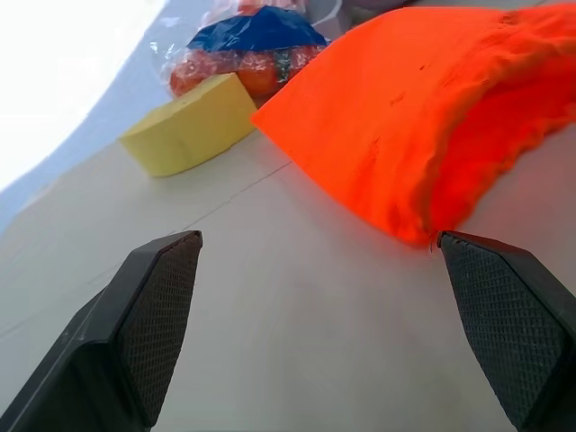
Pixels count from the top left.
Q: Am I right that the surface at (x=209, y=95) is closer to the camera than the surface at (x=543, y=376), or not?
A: no
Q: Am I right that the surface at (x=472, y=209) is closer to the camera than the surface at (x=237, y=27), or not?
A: yes
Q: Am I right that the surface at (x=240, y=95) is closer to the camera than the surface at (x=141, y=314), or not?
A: no
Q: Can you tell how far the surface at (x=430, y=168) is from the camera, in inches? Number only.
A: 4.4
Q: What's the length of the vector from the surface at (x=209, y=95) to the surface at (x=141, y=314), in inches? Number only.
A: 10.3
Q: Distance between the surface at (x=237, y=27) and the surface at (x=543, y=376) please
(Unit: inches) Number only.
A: 13.3
